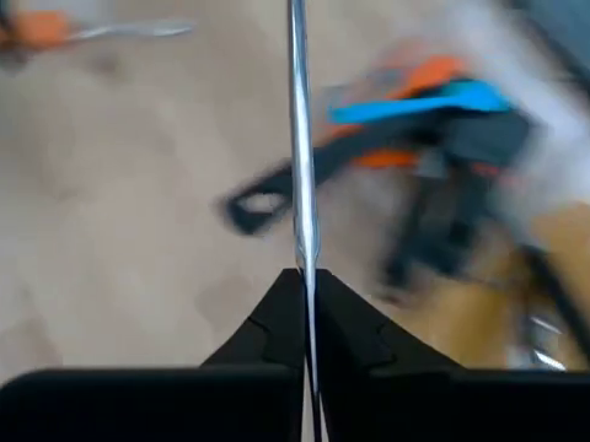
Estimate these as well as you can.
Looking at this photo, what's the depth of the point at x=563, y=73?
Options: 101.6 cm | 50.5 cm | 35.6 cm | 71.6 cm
50.5 cm
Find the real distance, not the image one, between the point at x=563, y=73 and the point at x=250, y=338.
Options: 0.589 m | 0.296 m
0.589 m
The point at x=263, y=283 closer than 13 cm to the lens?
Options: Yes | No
No
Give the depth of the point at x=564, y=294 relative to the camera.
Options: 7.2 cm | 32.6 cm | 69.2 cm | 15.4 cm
32.6 cm
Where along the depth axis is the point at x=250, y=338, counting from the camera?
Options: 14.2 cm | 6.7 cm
6.7 cm
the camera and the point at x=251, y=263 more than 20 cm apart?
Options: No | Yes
Yes
